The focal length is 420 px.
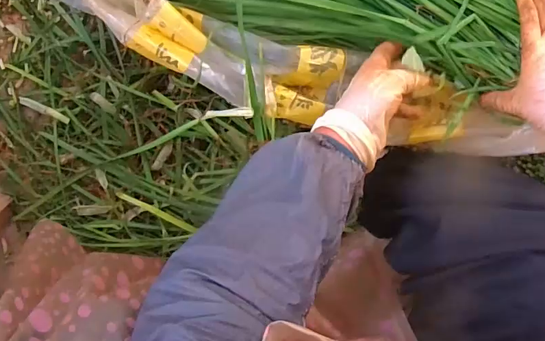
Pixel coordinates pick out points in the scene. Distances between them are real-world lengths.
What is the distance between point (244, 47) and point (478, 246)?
0.27 meters

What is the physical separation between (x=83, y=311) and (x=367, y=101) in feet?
0.98

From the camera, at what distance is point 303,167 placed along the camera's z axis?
0.29m

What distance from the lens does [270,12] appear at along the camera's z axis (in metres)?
0.41

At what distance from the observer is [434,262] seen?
304 millimetres

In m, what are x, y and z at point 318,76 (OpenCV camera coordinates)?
(0.044, -0.092, 0.404)

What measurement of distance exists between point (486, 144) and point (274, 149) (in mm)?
224

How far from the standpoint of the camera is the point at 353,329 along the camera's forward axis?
15.50 inches

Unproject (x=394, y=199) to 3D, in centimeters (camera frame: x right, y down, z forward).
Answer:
(11.9, 2.9, 40.2)

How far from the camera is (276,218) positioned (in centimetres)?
27.3

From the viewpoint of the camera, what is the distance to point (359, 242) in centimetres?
54.8

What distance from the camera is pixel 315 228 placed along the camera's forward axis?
27.6 centimetres

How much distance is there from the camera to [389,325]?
1.255ft

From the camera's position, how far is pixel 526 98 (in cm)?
33.5

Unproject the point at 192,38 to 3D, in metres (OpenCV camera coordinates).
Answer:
(-0.079, -0.120, 0.379)
